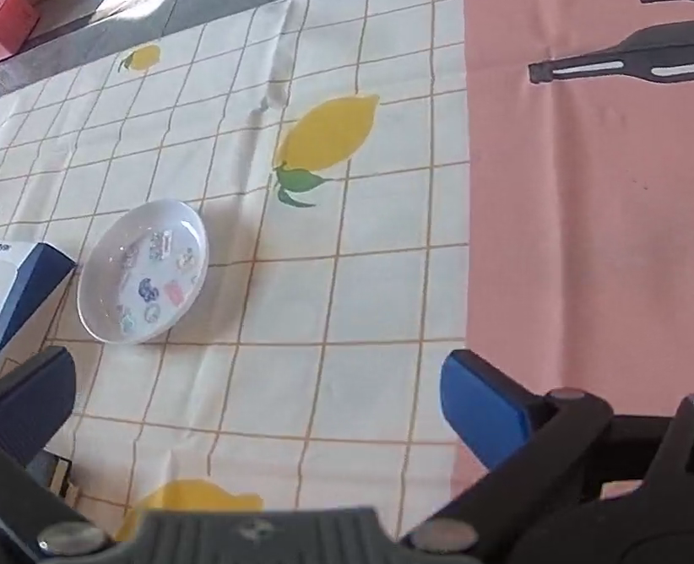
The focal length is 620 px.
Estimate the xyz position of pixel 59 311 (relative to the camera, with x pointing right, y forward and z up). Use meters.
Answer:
(-0.187, 0.386, -0.023)

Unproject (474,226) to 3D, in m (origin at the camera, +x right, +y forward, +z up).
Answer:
(0.061, 0.300, 0.026)

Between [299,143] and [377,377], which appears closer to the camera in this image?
[377,377]

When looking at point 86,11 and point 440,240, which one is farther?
point 86,11

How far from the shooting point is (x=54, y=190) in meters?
0.449

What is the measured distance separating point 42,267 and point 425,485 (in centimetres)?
27.5

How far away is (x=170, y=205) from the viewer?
1.215 feet

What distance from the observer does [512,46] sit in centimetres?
33.7

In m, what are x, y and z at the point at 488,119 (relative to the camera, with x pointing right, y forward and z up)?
(0.076, 0.323, 0.084)

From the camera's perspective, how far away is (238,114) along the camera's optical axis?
39.8cm

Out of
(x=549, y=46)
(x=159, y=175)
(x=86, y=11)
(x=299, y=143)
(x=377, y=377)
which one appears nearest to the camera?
(x=377, y=377)

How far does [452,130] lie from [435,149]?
1.4cm

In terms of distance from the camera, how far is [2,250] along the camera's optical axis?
392mm

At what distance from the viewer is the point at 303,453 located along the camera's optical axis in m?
0.281

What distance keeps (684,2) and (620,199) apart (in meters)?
0.140

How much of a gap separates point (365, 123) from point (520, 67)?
0.095 m

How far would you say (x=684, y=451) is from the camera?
0.242ft

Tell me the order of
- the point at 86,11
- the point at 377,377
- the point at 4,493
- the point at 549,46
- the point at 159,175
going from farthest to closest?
the point at 86,11 > the point at 159,175 > the point at 549,46 > the point at 377,377 > the point at 4,493

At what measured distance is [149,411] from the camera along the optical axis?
0.323 m

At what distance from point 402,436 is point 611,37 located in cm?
23.8

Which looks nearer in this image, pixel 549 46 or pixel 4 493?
pixel 4 493

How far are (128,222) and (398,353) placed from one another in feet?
0.645

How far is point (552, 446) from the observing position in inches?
3.17
